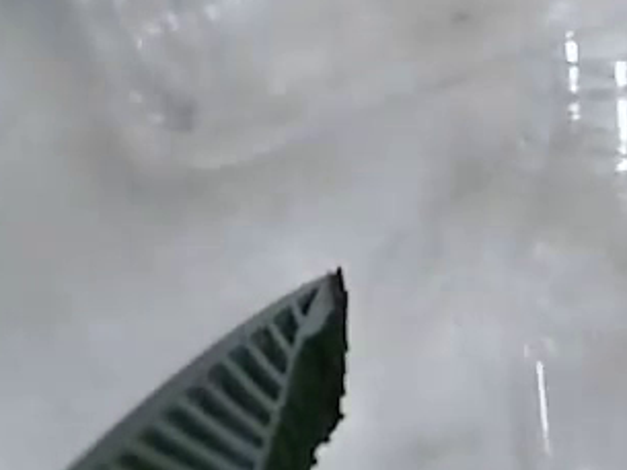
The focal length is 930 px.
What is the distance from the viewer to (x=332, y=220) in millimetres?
150

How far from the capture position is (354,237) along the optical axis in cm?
15.0

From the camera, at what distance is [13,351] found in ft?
0.543

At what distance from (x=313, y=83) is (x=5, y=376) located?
0.075m

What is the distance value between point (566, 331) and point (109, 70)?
3.30 inches

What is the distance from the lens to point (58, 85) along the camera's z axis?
0.477 feet

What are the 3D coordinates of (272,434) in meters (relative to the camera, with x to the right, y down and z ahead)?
(-0.004, 0.021, 0.104)

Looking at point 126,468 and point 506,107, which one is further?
point 506,107

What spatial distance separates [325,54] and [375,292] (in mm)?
41

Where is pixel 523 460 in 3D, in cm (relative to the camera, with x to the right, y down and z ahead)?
(3.7, 4.0, 16.3)

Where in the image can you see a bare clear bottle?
(603, 366)

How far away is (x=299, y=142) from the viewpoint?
145 millimetres

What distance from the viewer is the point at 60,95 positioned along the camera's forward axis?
5.75 inches

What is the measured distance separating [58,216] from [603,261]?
0.288ft

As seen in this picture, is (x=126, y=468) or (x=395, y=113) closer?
(x=126, y=468)

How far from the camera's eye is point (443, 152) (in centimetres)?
14.3

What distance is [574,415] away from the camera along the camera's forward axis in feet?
0.515
